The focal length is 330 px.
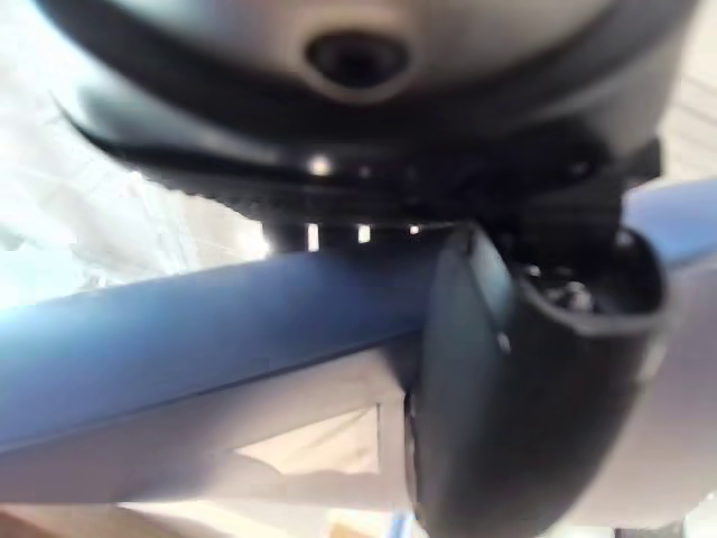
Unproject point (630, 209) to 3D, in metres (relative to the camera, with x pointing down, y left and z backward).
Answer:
(-0.016, -0.053, -0.069)

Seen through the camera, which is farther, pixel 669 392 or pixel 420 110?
pixel 669 392

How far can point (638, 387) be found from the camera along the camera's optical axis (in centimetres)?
3.9

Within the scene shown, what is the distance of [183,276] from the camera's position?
0.061 metres

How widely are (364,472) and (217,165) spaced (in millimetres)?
79

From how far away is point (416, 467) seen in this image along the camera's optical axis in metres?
0.073

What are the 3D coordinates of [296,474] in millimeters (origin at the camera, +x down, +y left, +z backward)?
(45, 18, -80)

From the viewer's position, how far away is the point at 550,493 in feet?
0.161

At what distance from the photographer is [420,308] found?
0.197ft

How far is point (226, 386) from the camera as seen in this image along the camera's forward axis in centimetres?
5.5

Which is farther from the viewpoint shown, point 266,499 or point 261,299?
point 266,499

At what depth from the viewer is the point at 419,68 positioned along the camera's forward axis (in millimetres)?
42

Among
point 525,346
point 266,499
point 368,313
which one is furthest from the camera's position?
point 266,499

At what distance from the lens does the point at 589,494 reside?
12.0cm

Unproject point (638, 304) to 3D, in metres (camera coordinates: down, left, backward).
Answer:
(0.002, -0.033, -0.041)

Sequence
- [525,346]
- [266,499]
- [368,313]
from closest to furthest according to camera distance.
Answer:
[525,346]
[368,313]
[266,499]

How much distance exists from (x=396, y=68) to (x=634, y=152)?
0.118 feet

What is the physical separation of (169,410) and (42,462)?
0.024 m

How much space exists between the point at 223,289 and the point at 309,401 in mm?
26

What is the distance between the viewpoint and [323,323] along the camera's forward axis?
0.059m

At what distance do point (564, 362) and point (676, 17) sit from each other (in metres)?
0.051

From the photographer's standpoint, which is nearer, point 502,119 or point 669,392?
point 502,119
